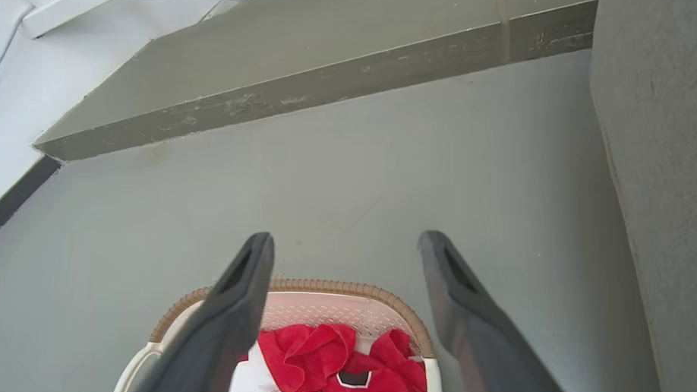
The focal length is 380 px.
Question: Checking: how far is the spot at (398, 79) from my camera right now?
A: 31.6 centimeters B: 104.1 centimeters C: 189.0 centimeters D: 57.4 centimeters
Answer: D

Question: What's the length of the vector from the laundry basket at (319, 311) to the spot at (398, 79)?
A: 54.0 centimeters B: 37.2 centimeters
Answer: B

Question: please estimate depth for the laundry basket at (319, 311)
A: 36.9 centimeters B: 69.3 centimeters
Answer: A

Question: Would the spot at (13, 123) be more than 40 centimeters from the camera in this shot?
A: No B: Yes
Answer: B

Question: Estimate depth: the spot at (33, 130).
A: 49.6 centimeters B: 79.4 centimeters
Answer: B

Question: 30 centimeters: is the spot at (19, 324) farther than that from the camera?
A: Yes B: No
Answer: A

